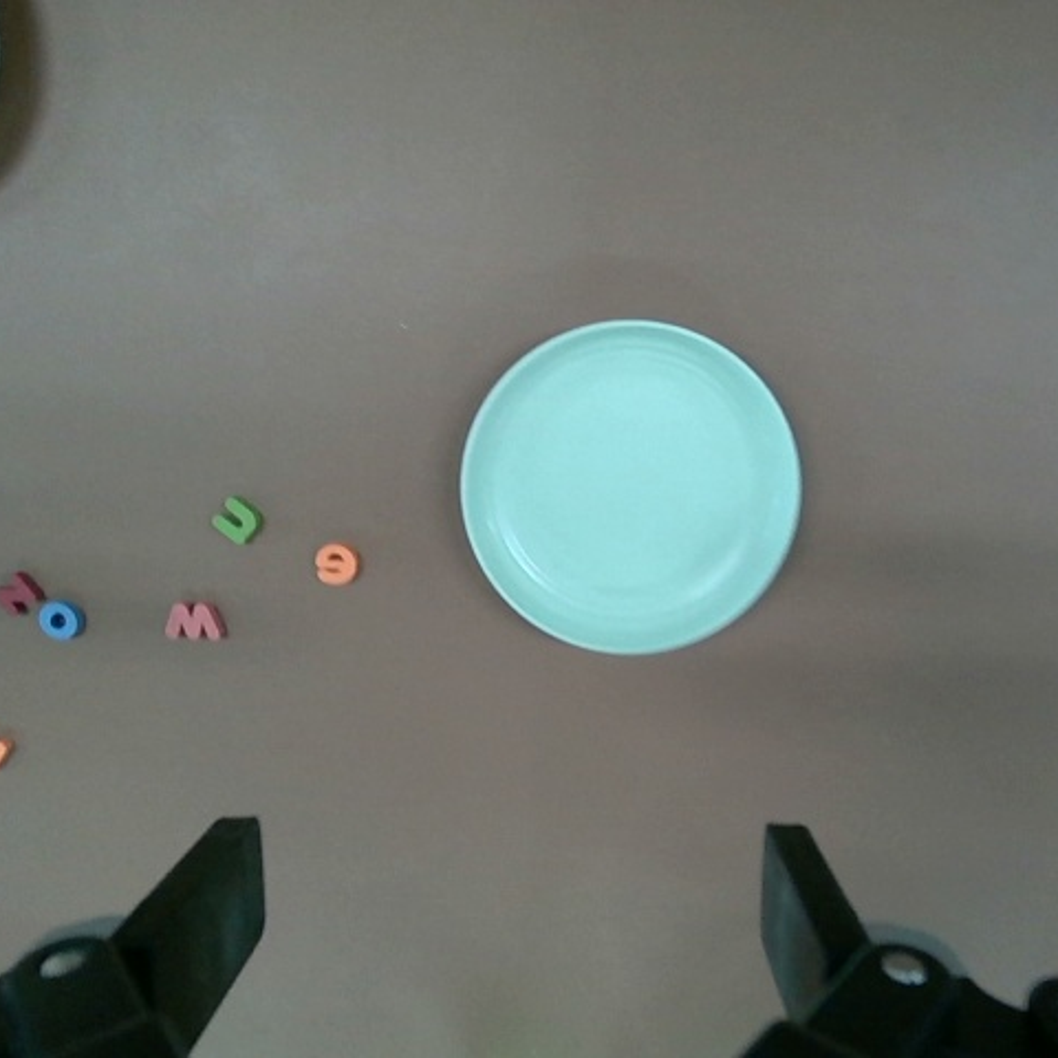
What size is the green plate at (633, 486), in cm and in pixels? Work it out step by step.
Real size ≈ 20.1 cm
Opposite edges: (511, 367), (750, 606)
Size in the image = √((750 − 511)² + (606 − 367)²) = 338 px
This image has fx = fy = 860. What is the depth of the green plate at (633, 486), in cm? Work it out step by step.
Distance from the camera = focal length × real size ÷ size in the image = 860 × 20.1 ÷ 338 = 51.1 cm
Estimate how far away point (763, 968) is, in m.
0.602
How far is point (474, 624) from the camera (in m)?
0.552
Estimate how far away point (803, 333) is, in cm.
50.4
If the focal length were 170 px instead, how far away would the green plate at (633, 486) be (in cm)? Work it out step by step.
Distance from the camera = focal length × real size ÷ size in the image = 170 × 20.1 ÷ 338 = 10.1 cm
